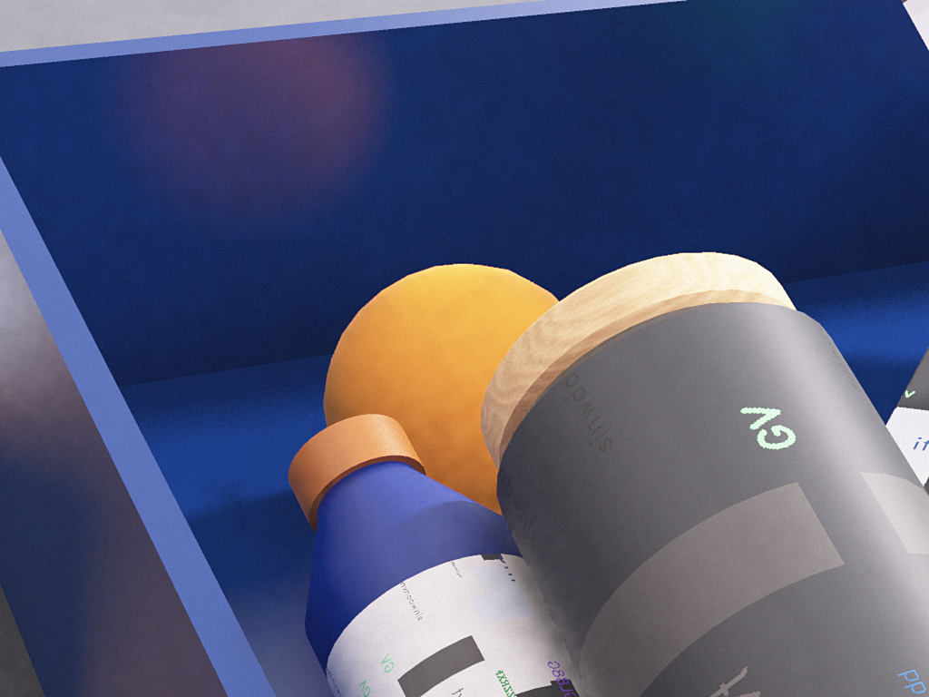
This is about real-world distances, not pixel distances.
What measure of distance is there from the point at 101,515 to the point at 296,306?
22.2 centimetres

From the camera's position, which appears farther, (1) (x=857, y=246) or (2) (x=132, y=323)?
(1) (x=857, y=246)

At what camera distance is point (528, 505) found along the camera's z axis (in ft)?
1.541

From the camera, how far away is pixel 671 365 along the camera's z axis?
456mm

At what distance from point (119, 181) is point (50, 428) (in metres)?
0.144

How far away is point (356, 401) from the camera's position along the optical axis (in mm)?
627

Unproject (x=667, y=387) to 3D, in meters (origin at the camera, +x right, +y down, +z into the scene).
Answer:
(0.040, 0.008, 0.454)

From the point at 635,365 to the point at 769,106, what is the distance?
0.323 meters

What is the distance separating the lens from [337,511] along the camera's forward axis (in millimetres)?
518

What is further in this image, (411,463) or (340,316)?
(340,316)

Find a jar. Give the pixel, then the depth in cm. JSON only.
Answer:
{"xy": [709, 492], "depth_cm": 43.8}

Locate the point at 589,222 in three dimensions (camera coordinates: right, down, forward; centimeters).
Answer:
(4.2, -4.2, 75.9)

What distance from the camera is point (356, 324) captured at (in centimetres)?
64.0

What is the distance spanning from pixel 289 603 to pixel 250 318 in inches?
4.61

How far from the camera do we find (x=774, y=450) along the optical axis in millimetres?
442

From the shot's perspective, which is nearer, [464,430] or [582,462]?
[582,462]

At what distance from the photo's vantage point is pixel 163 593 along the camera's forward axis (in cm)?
47.2

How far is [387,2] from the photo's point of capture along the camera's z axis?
8.533 feet
